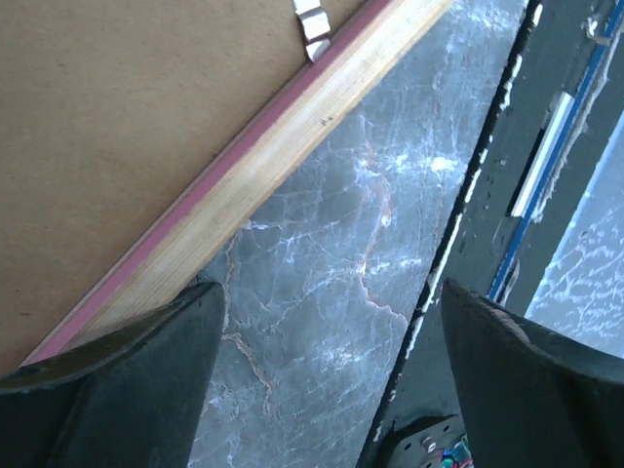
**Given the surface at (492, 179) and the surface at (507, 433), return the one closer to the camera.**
The surface at (507, 433) is nearer the lens.

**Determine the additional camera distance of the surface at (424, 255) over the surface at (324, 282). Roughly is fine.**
Close to 29 mm.

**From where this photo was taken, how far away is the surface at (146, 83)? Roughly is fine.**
Depth: 111 mm.

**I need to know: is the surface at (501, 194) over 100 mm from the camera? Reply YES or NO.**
YES

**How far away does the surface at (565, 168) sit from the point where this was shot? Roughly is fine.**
I'd estimate 237 mm.

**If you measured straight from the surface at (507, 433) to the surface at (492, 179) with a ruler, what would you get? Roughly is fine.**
roughly 149 mm

